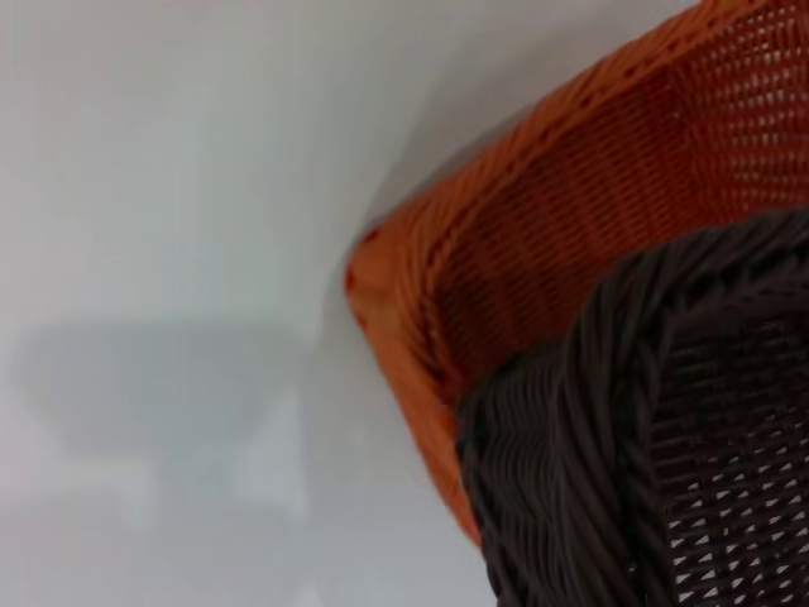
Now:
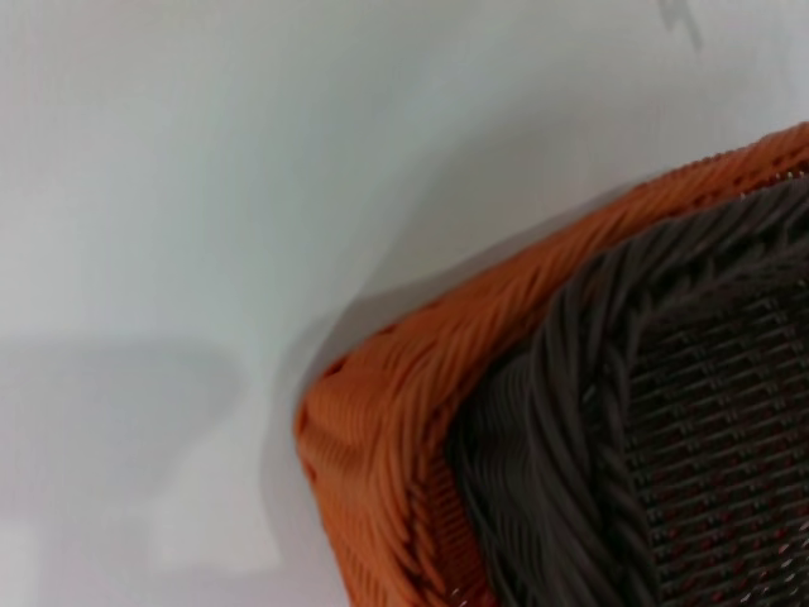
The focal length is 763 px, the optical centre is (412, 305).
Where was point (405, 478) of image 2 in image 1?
[417, 295]
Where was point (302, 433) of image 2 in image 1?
[350, 291]
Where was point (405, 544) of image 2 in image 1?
[425, 346]
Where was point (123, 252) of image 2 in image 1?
[186, 155]
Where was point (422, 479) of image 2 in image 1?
[432, 295]
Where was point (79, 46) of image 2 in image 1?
out of view
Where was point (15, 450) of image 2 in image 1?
[131, 317]
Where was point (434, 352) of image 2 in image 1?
[434, 199]
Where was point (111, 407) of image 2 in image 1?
[197, 281]
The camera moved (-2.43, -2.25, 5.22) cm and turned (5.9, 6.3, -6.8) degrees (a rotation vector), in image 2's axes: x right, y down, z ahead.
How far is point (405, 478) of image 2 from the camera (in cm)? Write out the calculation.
Same point in image 1: (417, 295)
Lens distortion: small
Corrected for the turn = (417, 295) rotated by (-5.9, -6.3, 6.8) degrees = (329, 369)
Disparity in y = 369 - 478 = -109 px
Pixels from centre = 369 - 305 = 64 px
Depth = (focal length * move down - pixels from centre * move ahead) / disparity = (763 * (-2.25) - 64 * 5.22) / (-109) = (-1716.75 - 334.08) / (-109) = -2050.83 / (-109) = 18.8 cm
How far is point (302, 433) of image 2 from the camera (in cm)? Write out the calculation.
Same point in image 1: (350, 291)
Lens distortion: small
Corrected for the turn = (350, 291) rotated by (-5.9, -6.3, 6.8) degrees = (262, 358)
Disparity in y = 358 - 433 = -75 px
Pixels from centre = 358 - 305 = 53 px
Depth = (focal length * move down - pixels from centre * move ahead) / disparity = (763 * (-2.25) - 53 * 5.22) / (-75) = (-1716.75 - 276.66) / (-75) = -1993.41 / (-75) = 26.6 cm
